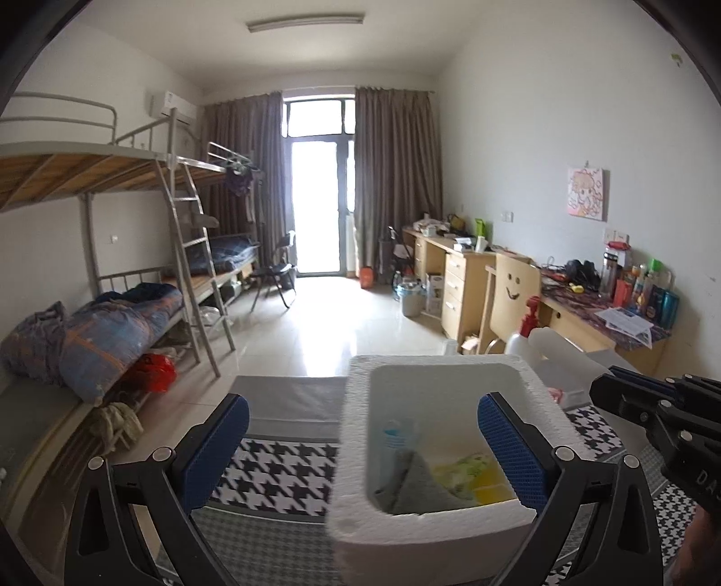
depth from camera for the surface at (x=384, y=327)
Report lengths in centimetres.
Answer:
Approx. 243.5cm.
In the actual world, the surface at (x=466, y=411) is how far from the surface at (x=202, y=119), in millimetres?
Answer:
Approx. 4439mm.
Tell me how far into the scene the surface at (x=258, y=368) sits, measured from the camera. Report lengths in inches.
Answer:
Approx. 71.4in.
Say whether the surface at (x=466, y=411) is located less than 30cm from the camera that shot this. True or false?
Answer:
True.
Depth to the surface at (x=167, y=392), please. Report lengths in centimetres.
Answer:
Approx. 142.8cm.
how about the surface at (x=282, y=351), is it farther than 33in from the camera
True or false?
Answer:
True.
